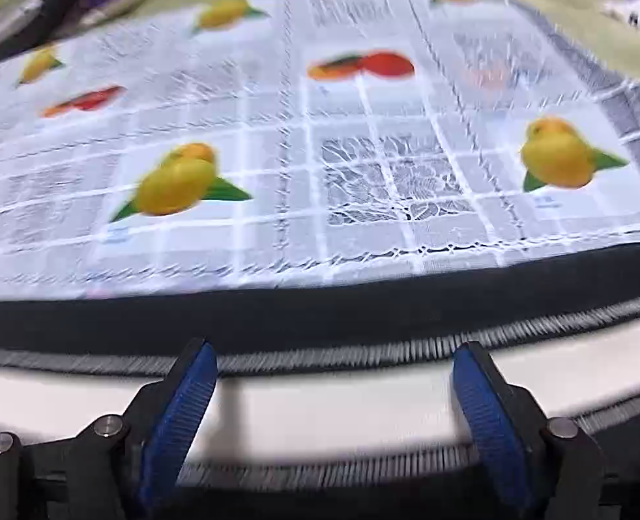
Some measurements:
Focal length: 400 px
Question: the depth at the surface at (519, 457)? [centimetres]
Answer: ~6.7 cm

Question: Work out how far the fruit-print cloth at (327, 164) is from the camera's viewpoint. [centimetres]
Answer: ~22.7 cm

Question: Tell me how far into the scene the surface at (353, 316) sits, measured from the camera. [centimetres]
Answer: ~14.4 cm

Question: In this picture, how far from the camera is the surface at (317, 351)? [centimetres]
Answer: ~13.8 cm

Question: Quick one: depth of the surface at (265, 208)? [centimetres]
Answer: ~20.9 cm

Question: Camera-wise, the surface at (102, 70) or the surface at (472, 122), which is closer?
Answer: The surface at (472, 122)

Question: How far is it from the surface at (519, 457) over to the fruit-print cloth at (327, 164)? [centimetres]
Answer: ~19.0 cm

